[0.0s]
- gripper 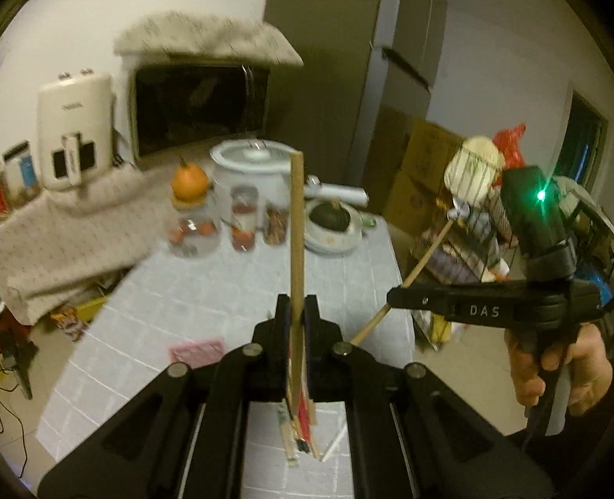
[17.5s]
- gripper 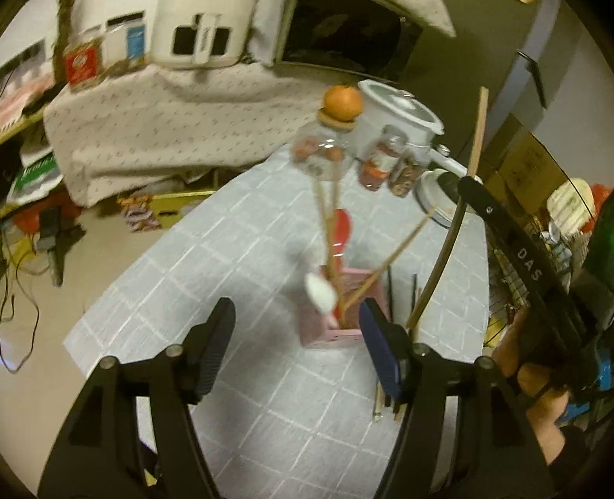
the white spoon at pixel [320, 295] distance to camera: 0.203 m
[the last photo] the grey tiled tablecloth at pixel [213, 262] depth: 0.325 m
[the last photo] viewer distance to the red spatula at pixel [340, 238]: 0.233 m
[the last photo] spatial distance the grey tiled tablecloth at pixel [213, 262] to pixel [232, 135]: 0.404 m
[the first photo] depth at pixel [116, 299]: 0.361 m
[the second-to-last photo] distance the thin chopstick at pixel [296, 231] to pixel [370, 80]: 0.761 m
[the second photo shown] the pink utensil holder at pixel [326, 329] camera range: 0.220 m
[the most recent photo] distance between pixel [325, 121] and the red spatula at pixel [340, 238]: 0.288 m
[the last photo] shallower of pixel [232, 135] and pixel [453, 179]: Pixel [453, 179]
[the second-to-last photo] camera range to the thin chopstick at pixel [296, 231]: 0.116 m
